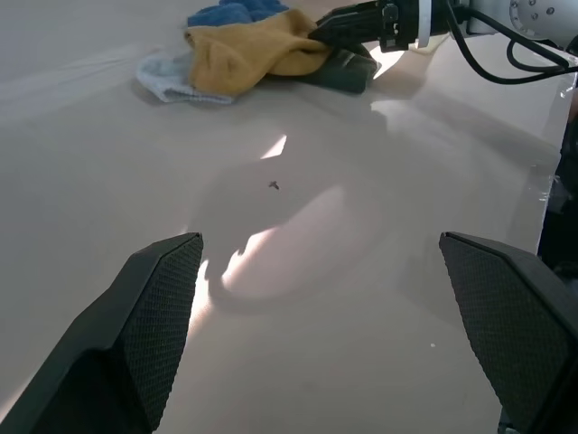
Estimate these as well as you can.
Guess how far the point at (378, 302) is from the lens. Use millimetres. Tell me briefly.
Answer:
The distance from the camera to the point at (378, 302) is 203 millimetres.
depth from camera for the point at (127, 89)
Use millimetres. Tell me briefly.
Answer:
The distance from the camera to the point at (127, 89) is 318 millimetres.
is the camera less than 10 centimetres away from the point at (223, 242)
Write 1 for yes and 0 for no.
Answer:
0
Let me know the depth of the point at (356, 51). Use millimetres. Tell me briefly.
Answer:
Measured from the camera, the point at (356, 51) is 404 millimetres away.
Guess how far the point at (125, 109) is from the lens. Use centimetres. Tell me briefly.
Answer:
Relative to the camera, the point at (125, 109) sits at a depth of 29.7 centimetres.
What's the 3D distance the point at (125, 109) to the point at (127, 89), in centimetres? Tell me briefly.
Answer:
As the crow flies, the point at (125, 109) to the point at (127, 89) is 3.3 centimetres.
